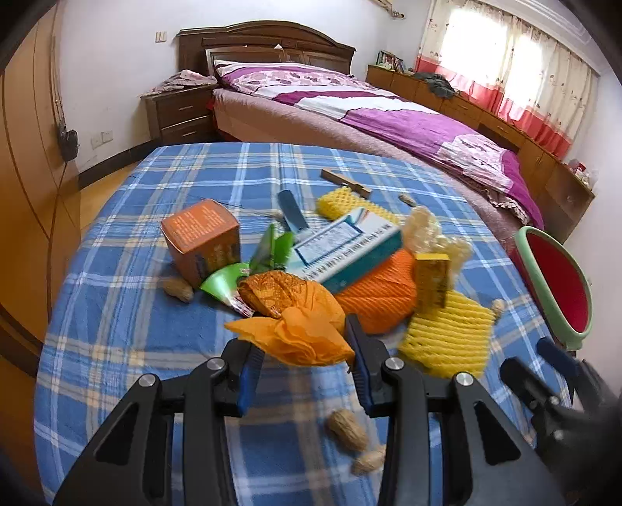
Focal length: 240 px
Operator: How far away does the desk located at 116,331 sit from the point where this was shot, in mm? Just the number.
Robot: 133
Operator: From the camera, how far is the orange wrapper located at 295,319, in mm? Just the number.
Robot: 98
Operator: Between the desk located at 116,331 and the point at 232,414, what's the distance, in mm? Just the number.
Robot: 140
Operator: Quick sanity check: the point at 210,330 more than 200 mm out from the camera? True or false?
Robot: False.
